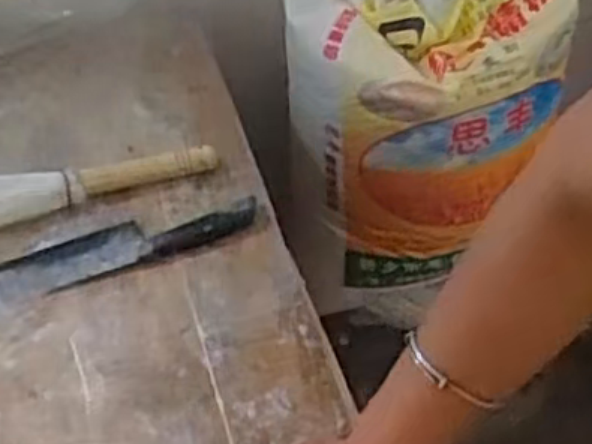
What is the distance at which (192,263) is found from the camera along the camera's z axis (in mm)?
846

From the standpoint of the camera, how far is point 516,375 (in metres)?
0.53

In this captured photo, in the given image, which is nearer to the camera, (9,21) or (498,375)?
(498,375)

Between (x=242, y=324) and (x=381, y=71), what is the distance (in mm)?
337

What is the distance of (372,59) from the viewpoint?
38.78 inches

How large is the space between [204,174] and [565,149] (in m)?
0.50

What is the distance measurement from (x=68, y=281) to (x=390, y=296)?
1.701 ft

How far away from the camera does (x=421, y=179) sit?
1087 millimetres

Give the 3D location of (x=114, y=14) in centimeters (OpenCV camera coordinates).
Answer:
(-20.7, -23.7, 107.2)

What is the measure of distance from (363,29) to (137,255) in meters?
0.36

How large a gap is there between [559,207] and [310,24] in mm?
634

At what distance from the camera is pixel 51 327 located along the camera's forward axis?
2.677ft

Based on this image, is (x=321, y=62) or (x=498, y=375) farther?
(x=321, y=62)

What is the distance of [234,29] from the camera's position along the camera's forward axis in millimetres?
1104

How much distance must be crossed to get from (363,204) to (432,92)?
7.44 inches

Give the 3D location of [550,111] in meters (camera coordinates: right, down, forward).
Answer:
(0.304, -0.131, 1.086)

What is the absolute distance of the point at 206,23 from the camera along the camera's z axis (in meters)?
1.08

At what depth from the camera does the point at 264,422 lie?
2.444 ft

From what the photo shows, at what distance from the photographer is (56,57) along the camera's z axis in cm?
99.7

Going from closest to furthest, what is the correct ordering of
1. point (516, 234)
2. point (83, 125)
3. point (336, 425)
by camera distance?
point (516, 234)
point (336, 425)
point (83, 125)

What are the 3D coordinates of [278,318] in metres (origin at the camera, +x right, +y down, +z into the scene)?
(-0.015, 0.083, 0.801)

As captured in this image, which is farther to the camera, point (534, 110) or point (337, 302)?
point (337, 302)

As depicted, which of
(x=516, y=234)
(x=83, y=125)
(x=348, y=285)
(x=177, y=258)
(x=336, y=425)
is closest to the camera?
(x=516, y=234)
